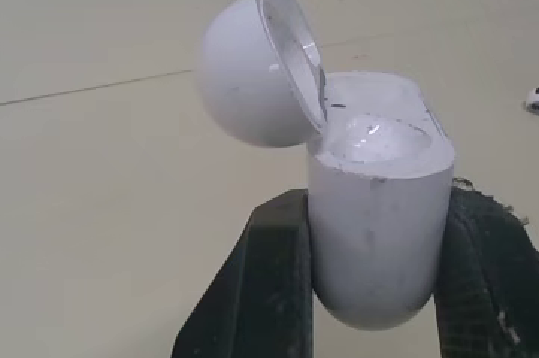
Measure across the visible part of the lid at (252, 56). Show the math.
True size ≈ 2.1 cm
Opposite edges: (232, 1), (286, 145)
Size in pixels = sqrt((286 - 232)^2 + (145 - 1)^2) = 154 px
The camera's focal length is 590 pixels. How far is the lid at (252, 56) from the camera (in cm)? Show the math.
Distance from the camera = focal length * true size / size in pixels = 590 * 2.1 / 154 = 8.0 cm
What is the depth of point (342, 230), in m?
0.078
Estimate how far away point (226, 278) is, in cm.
7.1
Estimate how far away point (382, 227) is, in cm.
7.6
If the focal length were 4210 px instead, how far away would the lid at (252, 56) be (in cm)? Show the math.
Distance from the camera = focal length * true size / size in pixels = 4210 * 2.1 / 154 = 57.4 cm
